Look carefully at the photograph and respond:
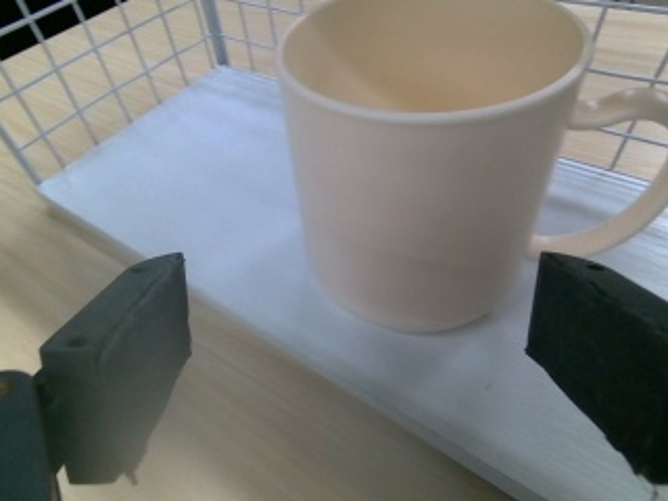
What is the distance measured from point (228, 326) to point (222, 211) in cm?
5.8

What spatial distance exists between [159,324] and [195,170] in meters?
0.176

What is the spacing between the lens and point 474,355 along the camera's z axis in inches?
6.30

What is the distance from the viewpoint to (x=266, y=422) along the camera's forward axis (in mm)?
165

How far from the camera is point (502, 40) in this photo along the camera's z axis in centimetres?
14.6

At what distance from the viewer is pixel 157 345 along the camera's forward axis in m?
0.082

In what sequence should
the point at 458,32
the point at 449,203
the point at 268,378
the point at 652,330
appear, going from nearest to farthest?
the point at 652,330 < the point at 449,203 < the point at 458,32 < the point at 268,378

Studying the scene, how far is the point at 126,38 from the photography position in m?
0.410

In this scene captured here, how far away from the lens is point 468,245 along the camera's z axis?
13.3 cm

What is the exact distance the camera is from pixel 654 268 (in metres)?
0.180

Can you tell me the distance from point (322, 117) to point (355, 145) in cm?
1.1

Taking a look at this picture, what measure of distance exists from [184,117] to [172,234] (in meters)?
0.105

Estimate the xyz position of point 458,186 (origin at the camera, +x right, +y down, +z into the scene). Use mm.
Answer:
(31, -16, 116)

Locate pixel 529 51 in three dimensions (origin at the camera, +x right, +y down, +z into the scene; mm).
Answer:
(60, -61, 141)

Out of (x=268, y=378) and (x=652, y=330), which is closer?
(x=652, y=330)

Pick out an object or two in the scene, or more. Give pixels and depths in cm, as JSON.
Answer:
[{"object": "cream mug", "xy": [420, 165], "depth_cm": 11.1}]

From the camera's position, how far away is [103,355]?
0.063 meters

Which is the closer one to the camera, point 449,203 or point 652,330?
point 652,330
